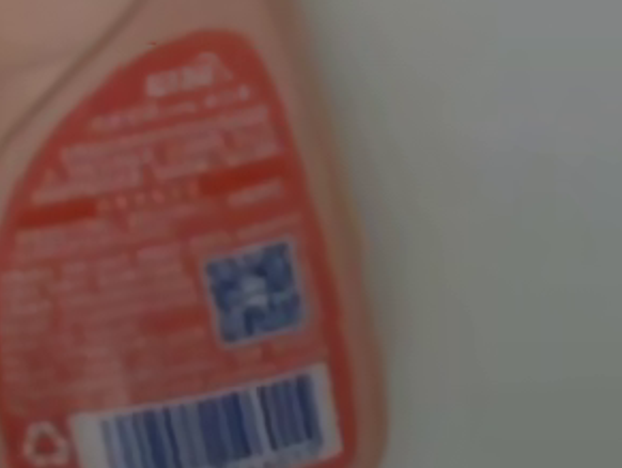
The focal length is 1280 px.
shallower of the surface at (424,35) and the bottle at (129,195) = The bottle at (129,195).
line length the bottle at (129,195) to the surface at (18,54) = 2.0 cm.
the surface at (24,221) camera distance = 14.7 cm.
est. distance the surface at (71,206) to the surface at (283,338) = 3.0 cm.
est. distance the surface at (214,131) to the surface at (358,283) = 2.7 cm.
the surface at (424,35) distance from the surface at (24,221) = 6.2 cm.
